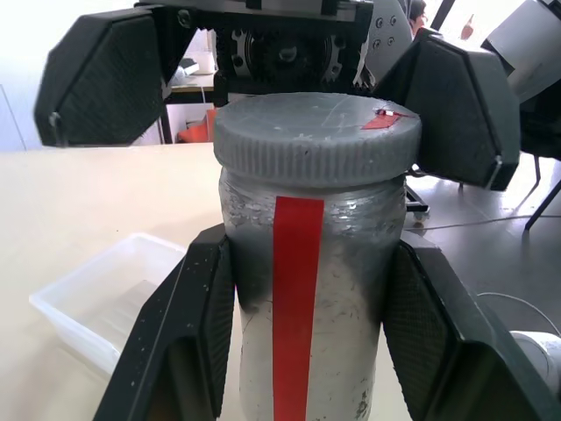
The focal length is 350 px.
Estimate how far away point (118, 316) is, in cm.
28.2
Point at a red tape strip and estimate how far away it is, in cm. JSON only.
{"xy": [299, 217], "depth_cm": 6.8}
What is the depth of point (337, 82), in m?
0.128
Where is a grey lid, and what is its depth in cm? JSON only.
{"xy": [307, 139], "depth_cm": 6.3}
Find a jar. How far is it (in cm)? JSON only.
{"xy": [312, 192], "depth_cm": 6.6}
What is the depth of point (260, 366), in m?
0.090
